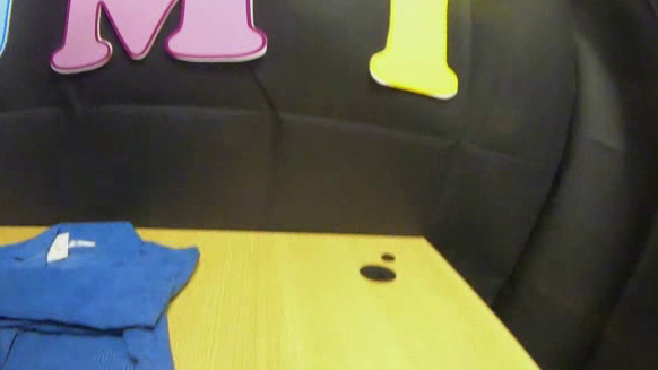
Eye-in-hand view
**Question:** is the camera less than 0.2 m away from point (25, 170)
Write 1 for yes and 0 for no.
**Answer:** 0

**Question:** farther from camera: point (319, 324) than point (276, 48)? Write 1 for yes and 0 for no.
**Answer:** 0

**Question:** How far away from the viewer does point (288, 158) sit in metres? A rough figure will do. Tell me briefly.
**Answer:** In this image, the depth of point (288, 158) is roughly 0.57 m.

**Question:** Guess how far point (100, 110) is from the lens. Answer in metres. A rough figure will do. Tell me briefly.
**Answer:** Measured from the camera, point (100, 110) is 0.48 m away.

